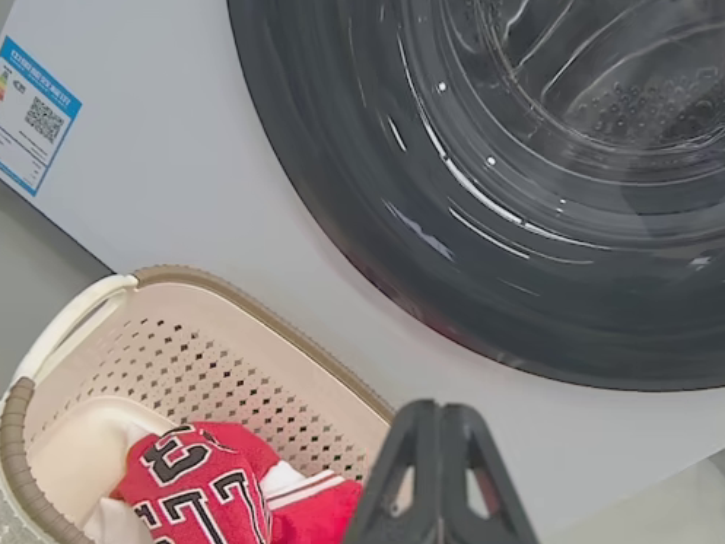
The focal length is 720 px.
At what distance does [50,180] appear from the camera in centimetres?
55.8

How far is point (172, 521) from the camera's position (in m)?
0.42

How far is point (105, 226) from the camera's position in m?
0.55

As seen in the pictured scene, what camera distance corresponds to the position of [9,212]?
0.57m

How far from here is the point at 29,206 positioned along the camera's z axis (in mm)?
587

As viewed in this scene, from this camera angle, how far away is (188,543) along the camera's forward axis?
1.340 feet

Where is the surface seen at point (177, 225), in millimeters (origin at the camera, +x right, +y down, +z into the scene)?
(-129, -32, 536)

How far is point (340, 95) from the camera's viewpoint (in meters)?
0.45

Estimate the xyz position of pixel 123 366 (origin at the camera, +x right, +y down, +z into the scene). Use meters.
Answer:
(-0.157, 0.065, 0.496)

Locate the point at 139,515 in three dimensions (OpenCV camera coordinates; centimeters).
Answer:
(-12.9, 14.3, 42.4)

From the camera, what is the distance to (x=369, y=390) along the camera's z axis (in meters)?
0.53

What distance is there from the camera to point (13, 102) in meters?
0.54
